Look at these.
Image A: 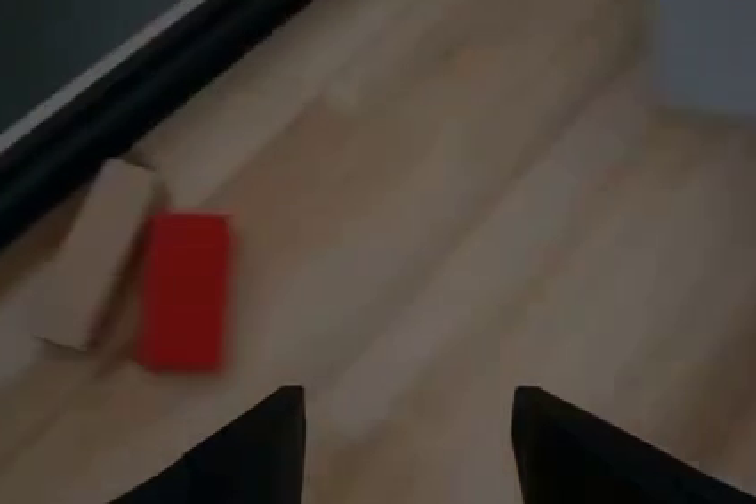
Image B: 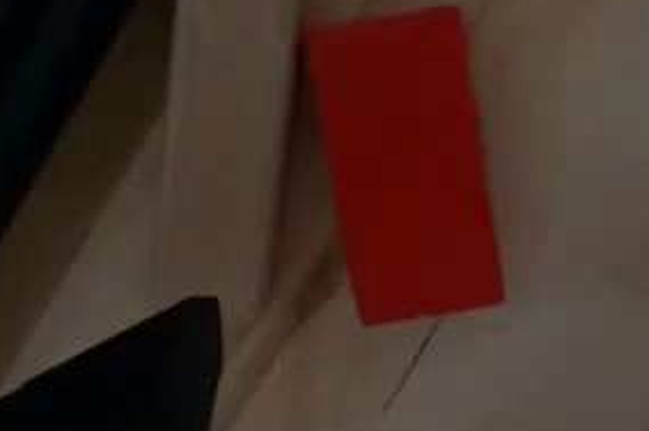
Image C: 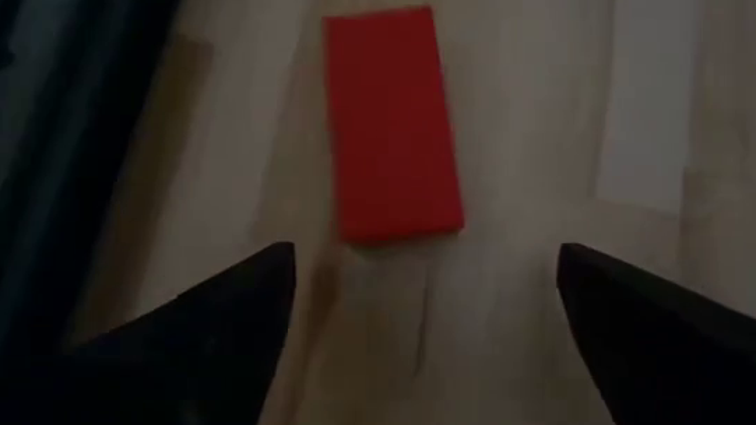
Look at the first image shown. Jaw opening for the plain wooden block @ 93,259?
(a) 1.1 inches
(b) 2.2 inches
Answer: a
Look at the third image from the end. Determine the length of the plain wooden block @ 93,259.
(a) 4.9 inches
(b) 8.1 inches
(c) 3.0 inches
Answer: c
